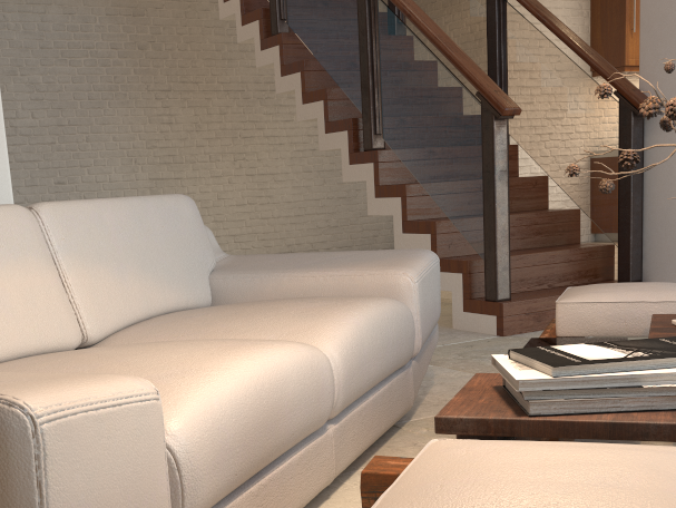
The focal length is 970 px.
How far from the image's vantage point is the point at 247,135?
32.7ft

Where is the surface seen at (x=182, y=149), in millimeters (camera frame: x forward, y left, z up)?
(9604, 1515, 992)

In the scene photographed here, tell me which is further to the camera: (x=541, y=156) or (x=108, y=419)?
(x=541, y=156)

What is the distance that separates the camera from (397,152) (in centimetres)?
533

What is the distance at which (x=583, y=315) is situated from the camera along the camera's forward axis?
268 cm

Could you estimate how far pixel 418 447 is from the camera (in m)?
2.75

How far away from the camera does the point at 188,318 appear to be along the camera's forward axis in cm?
265

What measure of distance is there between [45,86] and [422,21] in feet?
16.2

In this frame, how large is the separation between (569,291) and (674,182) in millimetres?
2338

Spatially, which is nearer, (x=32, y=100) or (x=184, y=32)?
(x=32, y=100)

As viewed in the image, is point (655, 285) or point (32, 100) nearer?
point (655, 285)

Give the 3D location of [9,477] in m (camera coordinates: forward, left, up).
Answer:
(1.19, 0.41, -0.28)

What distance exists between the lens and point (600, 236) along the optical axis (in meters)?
10.3

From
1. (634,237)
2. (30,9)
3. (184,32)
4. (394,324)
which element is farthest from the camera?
(184,32)

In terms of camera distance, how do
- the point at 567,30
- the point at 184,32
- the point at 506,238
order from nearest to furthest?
the point at 506,238
the point at 567,30
the point at 184,32

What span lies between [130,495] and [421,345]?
1756 millimetres

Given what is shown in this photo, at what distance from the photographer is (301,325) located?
2396 millimetres

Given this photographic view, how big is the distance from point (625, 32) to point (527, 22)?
4.52 meters

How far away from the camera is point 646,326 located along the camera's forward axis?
104 inches

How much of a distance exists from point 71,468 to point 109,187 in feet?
27.0

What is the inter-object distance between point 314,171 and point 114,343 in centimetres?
795

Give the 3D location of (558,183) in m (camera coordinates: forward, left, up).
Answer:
(5.58, -1.23, 0.38)

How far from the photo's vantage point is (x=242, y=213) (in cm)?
996
